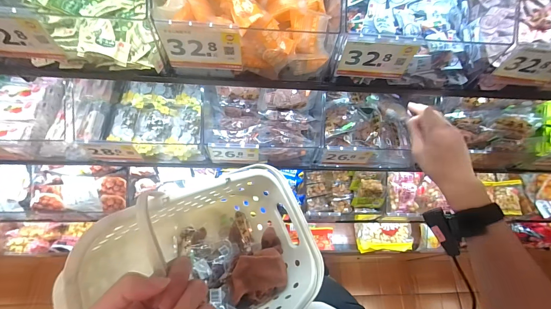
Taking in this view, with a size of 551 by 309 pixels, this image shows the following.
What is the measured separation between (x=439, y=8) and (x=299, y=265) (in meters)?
0.489

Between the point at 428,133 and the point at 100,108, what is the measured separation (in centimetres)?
63.5

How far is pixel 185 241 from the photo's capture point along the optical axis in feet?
1.755

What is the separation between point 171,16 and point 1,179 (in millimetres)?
796

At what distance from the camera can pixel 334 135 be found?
1.880ft

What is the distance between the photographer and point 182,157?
0.571 metres

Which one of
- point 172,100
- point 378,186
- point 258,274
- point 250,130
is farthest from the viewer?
point 378,186

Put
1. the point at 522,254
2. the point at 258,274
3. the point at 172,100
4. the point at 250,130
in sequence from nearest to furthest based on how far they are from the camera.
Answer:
the point at 522,254
the point at 258,274
the point at 250,130
the point at 172,100

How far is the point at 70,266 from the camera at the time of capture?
0.273 m

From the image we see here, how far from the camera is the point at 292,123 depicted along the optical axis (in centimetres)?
56.1

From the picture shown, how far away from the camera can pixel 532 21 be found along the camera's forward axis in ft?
1.320

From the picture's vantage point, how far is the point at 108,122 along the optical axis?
24.13 inches

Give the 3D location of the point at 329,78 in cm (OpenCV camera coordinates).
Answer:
(7.8, -11.1, 40.1)

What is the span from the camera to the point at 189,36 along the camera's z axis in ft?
1.078

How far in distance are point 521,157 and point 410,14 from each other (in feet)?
1.407

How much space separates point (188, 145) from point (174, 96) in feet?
0.548

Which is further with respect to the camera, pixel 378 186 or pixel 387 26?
pixel 378 186

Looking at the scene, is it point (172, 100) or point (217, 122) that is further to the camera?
point (172, 100)

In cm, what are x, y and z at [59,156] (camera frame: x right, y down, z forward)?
(-42.7, 0.4, 57.0)

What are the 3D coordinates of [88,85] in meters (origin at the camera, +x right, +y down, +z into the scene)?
(-0.410, -0.151, 0.628)

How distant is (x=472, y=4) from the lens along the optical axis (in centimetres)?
41.6

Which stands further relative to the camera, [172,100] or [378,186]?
[378,186]

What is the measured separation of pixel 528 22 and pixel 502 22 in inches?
2.20
